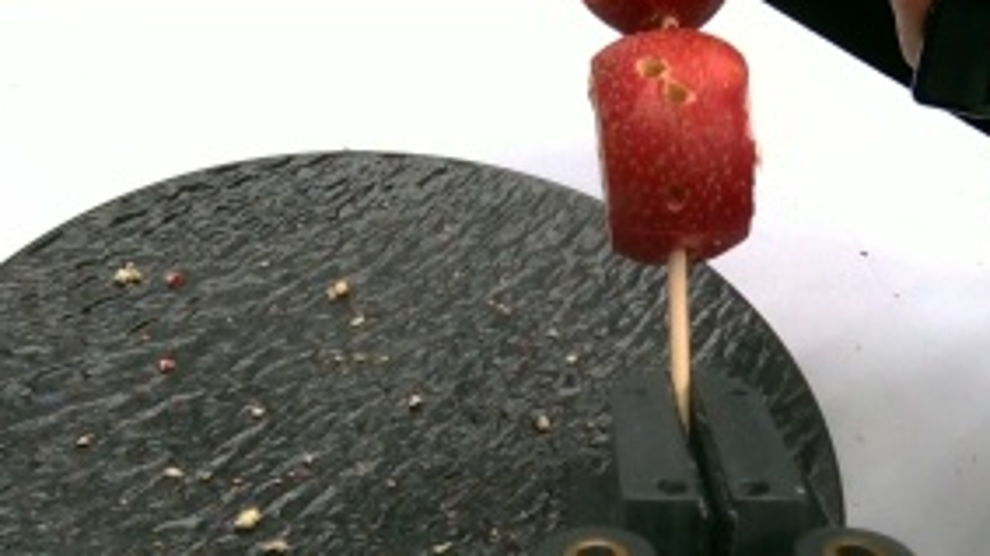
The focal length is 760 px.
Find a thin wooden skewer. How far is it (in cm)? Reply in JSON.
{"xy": [683, 396], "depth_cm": 10.4}
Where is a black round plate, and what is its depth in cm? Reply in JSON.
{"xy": [148, 389], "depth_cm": 17.5}
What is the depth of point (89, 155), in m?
0.25
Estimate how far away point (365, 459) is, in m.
0.18
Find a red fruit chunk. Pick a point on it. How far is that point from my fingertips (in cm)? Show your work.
Where the fingertips would meet: pixel (663, 442), depth ≈ 11.4 cm
Red fruit chunk: pixel (666, 85), depth ≈ 9.1 cm
Ahead = object depth - fingertip depth = 9.1 - 11.4 = -2.3 cm
Right of the fingertips ≈ -0.1 cm
Down from the fingertips ≈ -4.4 cm
Straight-line distance = sqrt(ahead^2 + right^2 + down^2) = sqrt((-2.3)^2 + (-0.1)^2 + (-4.4)^2) = 5.0 cm
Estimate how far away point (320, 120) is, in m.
0.29
